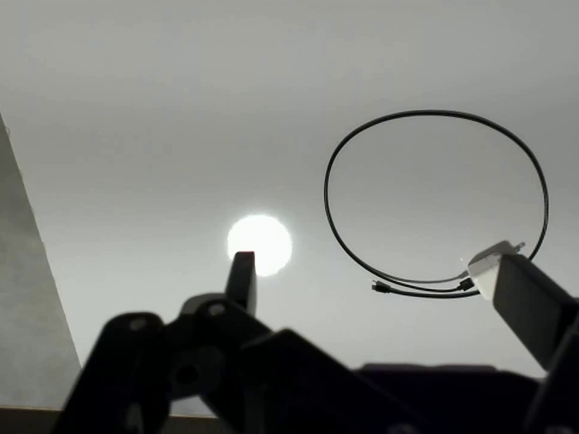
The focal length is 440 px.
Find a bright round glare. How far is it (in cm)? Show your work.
Position in the image: (267, 237)
Edges: (232, 225), (290, 260)
Apparent span = √((290 - 232)² + (260 - 225)²) = 68 px
Actual span ≈ 8.8 cm
Distance = focal length × actual span / apparent span = 440 × 8.8 / 68 = 56.9 cm
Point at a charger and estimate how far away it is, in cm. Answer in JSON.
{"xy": [429, 113], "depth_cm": 48.3}
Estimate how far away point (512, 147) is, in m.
0.499
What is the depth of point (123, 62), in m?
0.473
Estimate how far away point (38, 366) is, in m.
0.698
